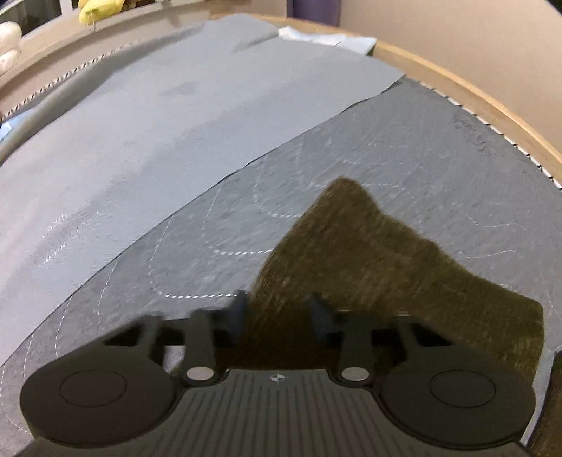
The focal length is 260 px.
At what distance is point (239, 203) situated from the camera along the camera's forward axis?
0.723ft

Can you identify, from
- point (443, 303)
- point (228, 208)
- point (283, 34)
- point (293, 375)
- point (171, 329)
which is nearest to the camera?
point (293, 375)

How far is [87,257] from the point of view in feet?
0.592

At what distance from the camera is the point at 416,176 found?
0.251 metres

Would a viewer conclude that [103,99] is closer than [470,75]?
Yes

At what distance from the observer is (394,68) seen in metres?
0.402

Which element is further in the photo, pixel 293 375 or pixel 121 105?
pixel 121 105

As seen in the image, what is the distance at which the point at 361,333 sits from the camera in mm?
78

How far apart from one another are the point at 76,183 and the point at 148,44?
412 millimetres

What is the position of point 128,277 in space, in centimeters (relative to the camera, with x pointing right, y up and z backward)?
(-11.3, -3.2, -17.6)

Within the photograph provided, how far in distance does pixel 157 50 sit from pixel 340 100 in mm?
408

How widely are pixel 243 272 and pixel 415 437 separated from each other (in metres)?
0.160

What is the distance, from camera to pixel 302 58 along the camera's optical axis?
41.0 cm

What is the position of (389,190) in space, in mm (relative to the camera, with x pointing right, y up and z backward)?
(108, 44, -238)

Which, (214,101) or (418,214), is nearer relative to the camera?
(418,214)

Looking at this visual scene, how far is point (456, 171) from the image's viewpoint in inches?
10.28

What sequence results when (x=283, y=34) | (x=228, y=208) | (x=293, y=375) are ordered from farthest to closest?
(x=283, y=34) → (x=228, y=208) → (x=293, y=375)

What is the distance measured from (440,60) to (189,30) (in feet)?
2.570

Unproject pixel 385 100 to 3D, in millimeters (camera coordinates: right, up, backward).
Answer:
(163, 205, -340)

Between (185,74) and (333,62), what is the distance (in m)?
0.262

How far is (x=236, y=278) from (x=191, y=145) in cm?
16.0

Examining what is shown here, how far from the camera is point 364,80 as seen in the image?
367mm

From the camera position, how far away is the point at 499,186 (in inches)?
9.98
